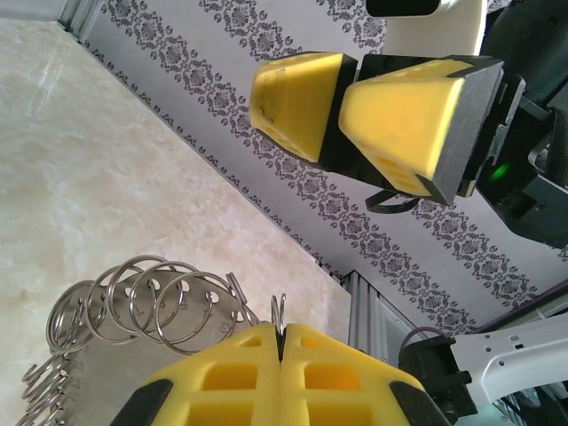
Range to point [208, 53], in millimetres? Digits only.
631

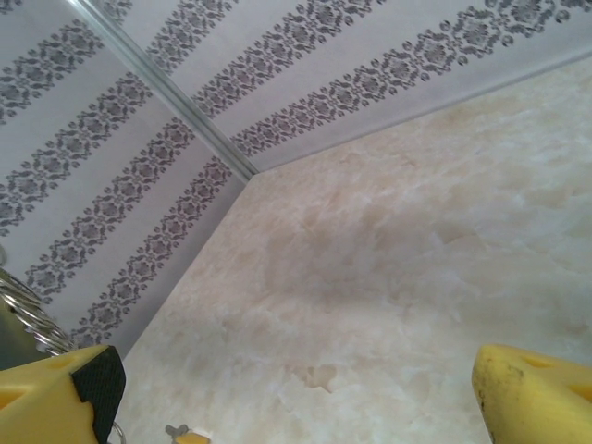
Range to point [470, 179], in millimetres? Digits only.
409

